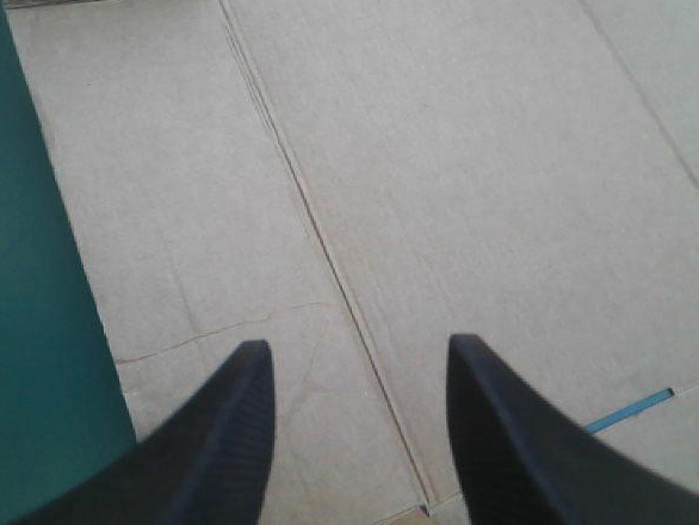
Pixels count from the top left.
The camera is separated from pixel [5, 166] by 28.9 centimetres.
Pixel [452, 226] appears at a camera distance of 27.9 centimetres.
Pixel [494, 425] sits 8.8 centimetres from the camera.
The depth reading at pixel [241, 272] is 26.7 centimetres.
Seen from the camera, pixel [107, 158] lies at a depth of 28.1 centimetres.
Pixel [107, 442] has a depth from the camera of 26.2 centimetres.
